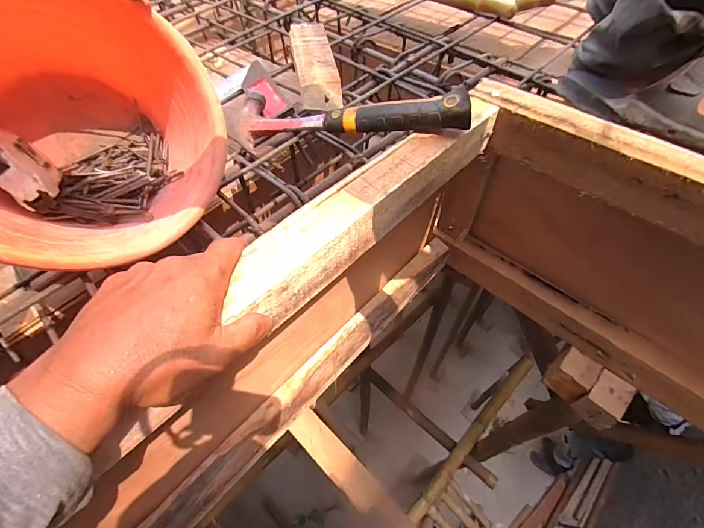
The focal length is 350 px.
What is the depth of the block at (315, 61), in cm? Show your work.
Endpoints: (307, 22), (324, 111)
Physical size ≈ 12.6 cm
Size in the image = √((324 - 307)² + (111 - 22)²) = 91 px
Distance from the camera = focal length · physical size / size in the image = 350 · 12.6 / 91 = 48.5 cm
